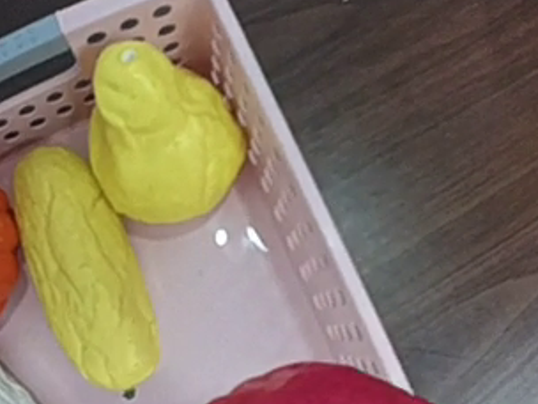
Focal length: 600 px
Which side of the image centre has room free of the yellow corn cob, left or right?

right

If you average the pixel positions of the yellow corn cob and the yellow pear, is the result to the left or right of the yellow pear?

left

Would turning the camera to the left make the yellow pear drift toward the edge of the frame?

no

Does a band rising from the image's bottom edge touch the yellow pear before it touches the yellow corn cob?

no

